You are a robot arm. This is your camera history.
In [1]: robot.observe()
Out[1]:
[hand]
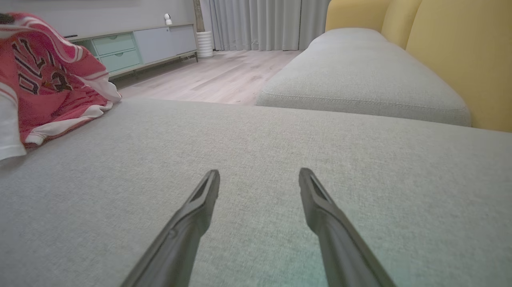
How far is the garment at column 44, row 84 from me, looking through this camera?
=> 34.2 centimetres.
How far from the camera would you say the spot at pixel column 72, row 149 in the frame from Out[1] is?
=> 28.1 centimetres.
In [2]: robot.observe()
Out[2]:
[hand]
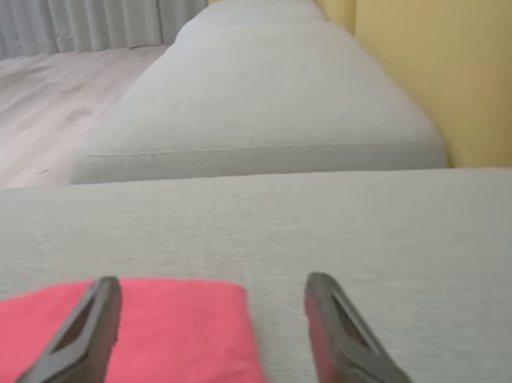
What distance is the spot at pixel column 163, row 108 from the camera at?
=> 75.4 centimetres.
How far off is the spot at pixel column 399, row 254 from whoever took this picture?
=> 31.7 centimetres.
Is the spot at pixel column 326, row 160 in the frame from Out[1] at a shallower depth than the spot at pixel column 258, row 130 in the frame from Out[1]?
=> Yes.
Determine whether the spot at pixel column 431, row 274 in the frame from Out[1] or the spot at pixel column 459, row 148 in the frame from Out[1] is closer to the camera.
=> The spot at pixel column 431, row 274 in the frame from Out[1].
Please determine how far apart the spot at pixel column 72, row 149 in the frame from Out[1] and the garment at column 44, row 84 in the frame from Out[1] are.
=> 18.2 centimetres.
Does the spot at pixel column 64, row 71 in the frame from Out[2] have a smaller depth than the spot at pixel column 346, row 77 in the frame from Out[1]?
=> No.
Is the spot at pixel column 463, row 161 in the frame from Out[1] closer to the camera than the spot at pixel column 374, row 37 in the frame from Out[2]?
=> Yes.
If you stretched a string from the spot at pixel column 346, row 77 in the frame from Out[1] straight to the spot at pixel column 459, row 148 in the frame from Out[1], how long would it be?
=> 39.9 centimetres.
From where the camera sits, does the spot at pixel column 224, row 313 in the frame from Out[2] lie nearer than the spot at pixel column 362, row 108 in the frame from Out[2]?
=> Yes.
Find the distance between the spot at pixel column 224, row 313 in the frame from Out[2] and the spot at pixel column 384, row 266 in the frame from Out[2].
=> 12.7 centimetres.
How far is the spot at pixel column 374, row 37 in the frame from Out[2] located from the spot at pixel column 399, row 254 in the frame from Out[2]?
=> 107.3 centimetres.
